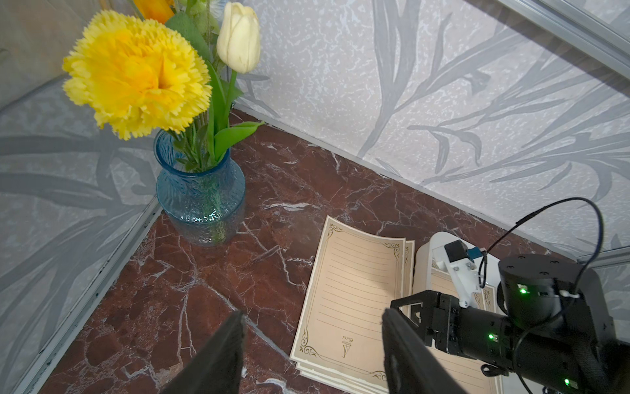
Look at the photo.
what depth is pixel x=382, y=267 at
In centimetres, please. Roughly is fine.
About 47 cm.
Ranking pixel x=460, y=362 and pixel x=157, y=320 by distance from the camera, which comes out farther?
Pixel x=460, y=362 is further.
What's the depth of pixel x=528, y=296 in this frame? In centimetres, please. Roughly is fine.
Roughly 22 cm from the viewpoint.
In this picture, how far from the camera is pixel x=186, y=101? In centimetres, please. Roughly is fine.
Somewhere near 14 cm.
